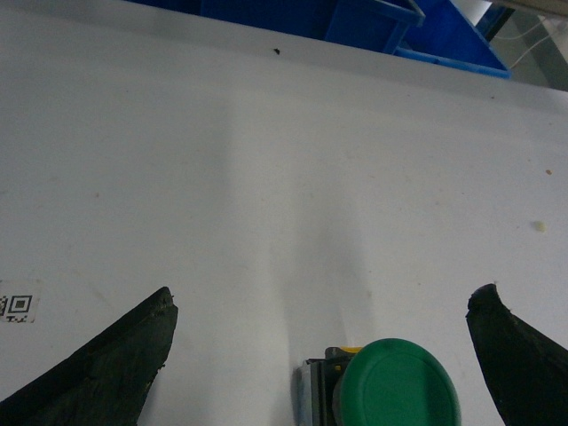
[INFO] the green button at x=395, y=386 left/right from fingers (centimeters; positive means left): -2.0
